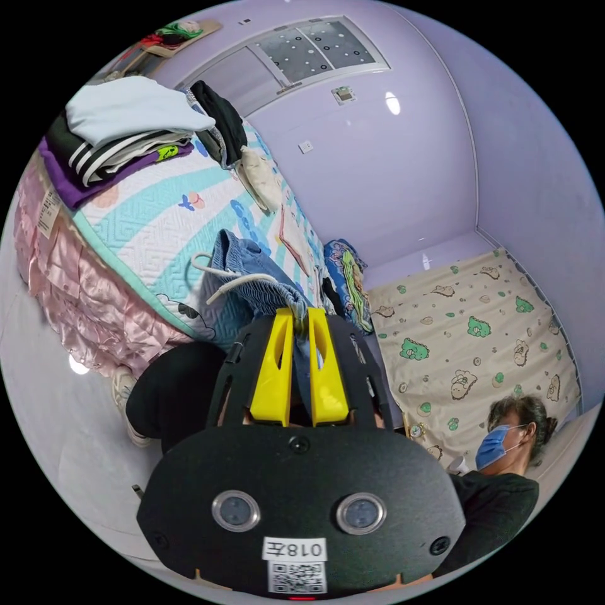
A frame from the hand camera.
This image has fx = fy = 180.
Checking: how far is pixel [435, 423] from my camera right now in feet? Format: JSON
Answer:
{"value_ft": 3.8}
I want the one farther from the camera, pixel [172, 256] or pixel [394, 250]. Format: JSON
Answer:
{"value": "pixel [394, 250]"}
What's the range from the camera to pixel [433, 382] in feet? Format: JSON
Answer:
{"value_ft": 4.6}
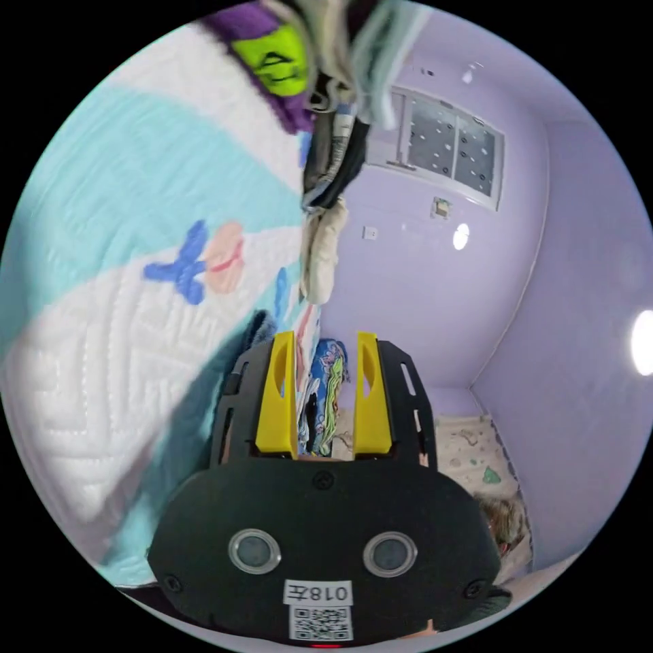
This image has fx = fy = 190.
Checking: how far is pixel [260, 264] from my camera right now in feet? Format: JSON
Answer:
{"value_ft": 0.8}
I want the one farther from the camera, pixel [346, 353] or pixel [359, 246]. Format: JSON
Answer:
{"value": "pixel [346, 353]"}
What's the range from the camera to pixel [338, 165] in feet? Format: JSON
Answer:
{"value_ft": 1.1}
